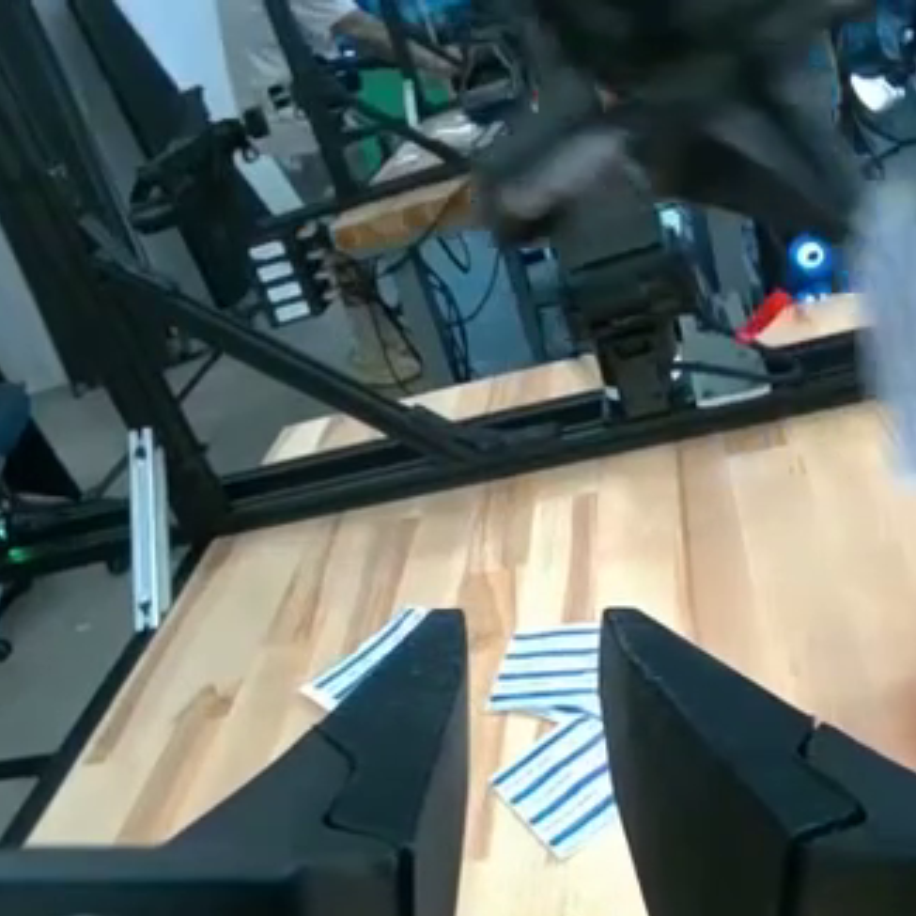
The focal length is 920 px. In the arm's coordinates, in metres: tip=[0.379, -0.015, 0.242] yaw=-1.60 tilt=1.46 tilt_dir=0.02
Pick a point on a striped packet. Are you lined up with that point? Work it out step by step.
Striped packet: pixel (542, 689)
Going straight down, the gripper lands: below the image
Error right in the image ≈ -0.054 m
Error up in the image ≈ 0.293 m
Image right, in the arm's axes = (cos(yaw), sin(yaw)) = (cos(-1.60), sin(-1.60)) = (-0.029, -1.000)
Image up, in the arm's axes = (-sin(yaw), cos(yaw)) = (1.000, -0.029)
Move = error right · image right + error up · image up = -0.054 · (-0.029, -1.000) + 0.293 · (1.000, -0.029) = (0.295, 0.046) m
New position = tip + move = (0.379, -0.015) + (0.295, 0.046) = (0.674, 0.031) m
Length of the move = √(0.295² + 0.046²) = 0.299 m
Lined up (within 0.02 m)? 0.299 ≥ 0.02, so no
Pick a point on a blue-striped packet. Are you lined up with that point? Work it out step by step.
Blue-striped packet: pixel (556, 787)
Going straight down, the gripper lands: below the image
Error right in the image ≈ -0.053 m
Error up in the image ≈ 0.225 m
Image right, in the arm's axes = (cos(yaw), sin(yaw)) = (cos(-1.60), sin(-1.60)) = (-0.029, -1.000)
Image up, in the arm's axes = (-sin(yaw), cos(yaw)) = (1.000, -0.029)
Move = error right · image right + error up · image up = -0.053 · (-0.029, -1.000) + 0.225 · (1.000, -0.029) = (0.227, 0.046) m
New position = tip + move = (0.379, -0.015) + (0.227, 0.046) = (0.606, 0.031) m
Length of the move = √(0.227² + 0.046²) = 0.232 m
Lined up (within 0.02 m)? 0.232 ≥ 0.02, so no
